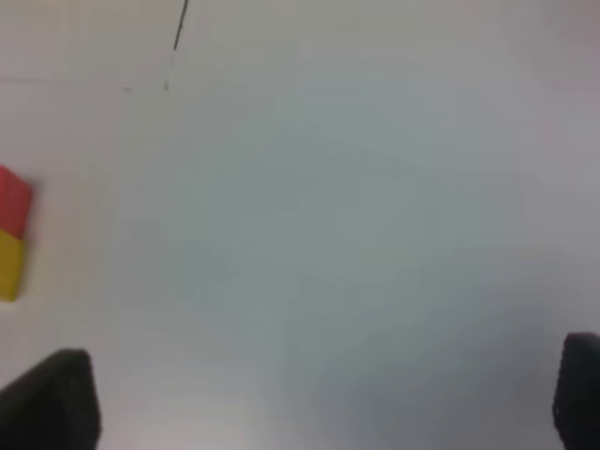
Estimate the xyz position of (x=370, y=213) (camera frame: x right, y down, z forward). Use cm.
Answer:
(4.7, -0.9, 39.0)

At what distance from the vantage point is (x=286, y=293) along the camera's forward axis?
1.221ft

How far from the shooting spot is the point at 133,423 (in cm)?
34.7

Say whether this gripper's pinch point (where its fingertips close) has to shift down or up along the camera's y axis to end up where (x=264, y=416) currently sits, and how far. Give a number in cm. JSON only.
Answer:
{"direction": "down", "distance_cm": 8.6}

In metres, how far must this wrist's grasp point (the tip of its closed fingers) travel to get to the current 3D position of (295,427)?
0.243

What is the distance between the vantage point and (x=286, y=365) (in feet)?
1.173

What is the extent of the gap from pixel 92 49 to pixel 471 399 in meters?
0.363

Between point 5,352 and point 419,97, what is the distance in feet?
1.075

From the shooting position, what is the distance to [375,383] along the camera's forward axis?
353 mm

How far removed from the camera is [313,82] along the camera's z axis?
0.424 m

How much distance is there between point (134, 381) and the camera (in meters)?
0.355

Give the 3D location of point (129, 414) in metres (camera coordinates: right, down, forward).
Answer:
(-0.104, 0.114, 0.348)

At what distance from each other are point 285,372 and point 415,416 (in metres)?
0.083

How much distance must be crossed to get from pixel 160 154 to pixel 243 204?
0.071m

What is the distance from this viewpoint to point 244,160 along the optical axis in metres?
0.404

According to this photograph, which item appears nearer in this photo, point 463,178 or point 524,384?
point 524,384

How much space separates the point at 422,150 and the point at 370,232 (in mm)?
73

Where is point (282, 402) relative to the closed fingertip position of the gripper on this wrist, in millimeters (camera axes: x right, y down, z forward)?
(-14, 78, 230)

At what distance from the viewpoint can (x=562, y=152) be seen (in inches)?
15.89

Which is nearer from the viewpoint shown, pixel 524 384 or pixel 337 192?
pixel 524 384

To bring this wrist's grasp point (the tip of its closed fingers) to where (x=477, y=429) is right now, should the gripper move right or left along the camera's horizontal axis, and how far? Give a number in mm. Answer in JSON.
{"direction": "right", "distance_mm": 102}

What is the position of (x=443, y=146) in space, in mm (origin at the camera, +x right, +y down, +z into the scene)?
(100, -56, 406)

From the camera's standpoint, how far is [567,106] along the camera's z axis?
16.35 inches

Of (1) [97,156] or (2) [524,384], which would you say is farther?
(1) [97,156]

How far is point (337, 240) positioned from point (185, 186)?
0.371 ft
